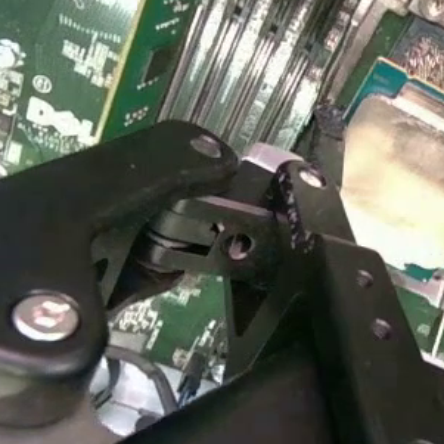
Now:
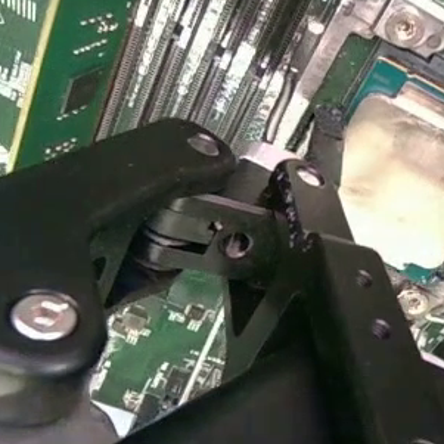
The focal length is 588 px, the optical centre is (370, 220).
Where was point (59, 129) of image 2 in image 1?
[138, 96]
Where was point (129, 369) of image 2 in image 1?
[179, 327]
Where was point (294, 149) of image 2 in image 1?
hidden
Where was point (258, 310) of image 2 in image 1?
on the gripper
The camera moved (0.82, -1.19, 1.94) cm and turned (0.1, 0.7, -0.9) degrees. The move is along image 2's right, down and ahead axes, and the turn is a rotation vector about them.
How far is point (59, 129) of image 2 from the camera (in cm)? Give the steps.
Same point in image 1: (138, 96)
Lens distortion: small
Without the rotation = (138, 96) rotated by (-0.1, -0.7, 0.9) degrees = (132, 93)
Parallax in x = 132 - 59 = 73 px
Pixels from centre = 132 - 370 = -238 px
Depth = (focal length · move right - pixels from centre · move ahead) / parallax = (588 · 0.82 - (-238) · 1.94) / 73 = (482.16 - (-461.72)) / 73 = 943.88 / 73 = 12.9 cm
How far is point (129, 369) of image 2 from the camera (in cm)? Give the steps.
Same point in image 1: (179, 327)
Lens distortion: small
Without the rotation = (179, 327) rotated by (-0.1, -0.7, 0.9) degrees = (169, 325)
Parallax in y = 325 - 369 = -44 px
Pixels from centre = 325 - 220 = 105 px
Depth = (focal length · move down - pixels from centre · move ahead) / parallax = (588 · (-1.19) - 105 · 1.94) / (-44) = (-699.72 - 203.7) / (-44) = -903.42 / (-44) = 20.5 cm
